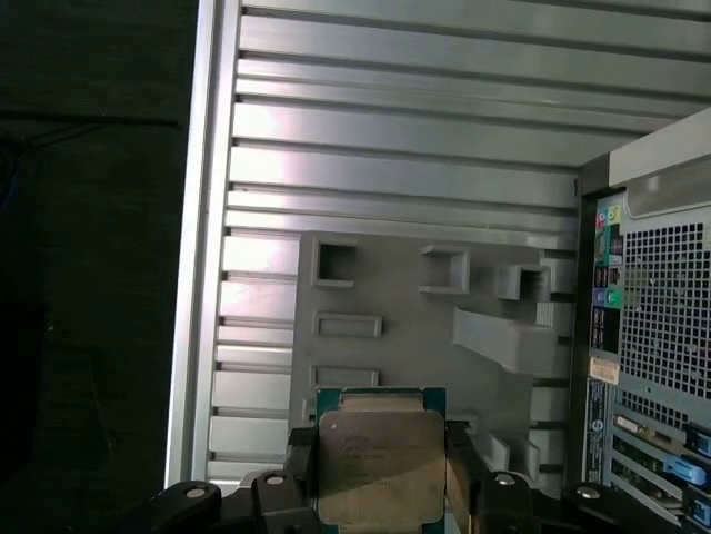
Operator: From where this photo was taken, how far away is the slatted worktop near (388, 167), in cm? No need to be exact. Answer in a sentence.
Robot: The estimated depth of the slatted worktop near (388, 167) from the camera is 40 centimetres.
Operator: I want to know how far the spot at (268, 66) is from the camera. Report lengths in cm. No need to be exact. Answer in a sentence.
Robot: Along the camera's viewing axis, the spot at (268, 66) is 40 centimetres out.
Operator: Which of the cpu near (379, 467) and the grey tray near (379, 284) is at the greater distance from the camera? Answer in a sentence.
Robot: In terms of distance to the camera, between the cpu near (379, 467) and the grey tray near (379, 284) the larger belongs to the grey tray.
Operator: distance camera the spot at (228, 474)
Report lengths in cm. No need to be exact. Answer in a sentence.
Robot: Relative to the camera, the spot at (228, 474) sits at a depth of 39 centimetres.
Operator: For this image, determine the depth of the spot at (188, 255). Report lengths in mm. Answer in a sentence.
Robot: In camera coordinates, the spot at (188, 255) has a depth of 389 millimetres.
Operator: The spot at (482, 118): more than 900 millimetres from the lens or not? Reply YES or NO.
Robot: NO.
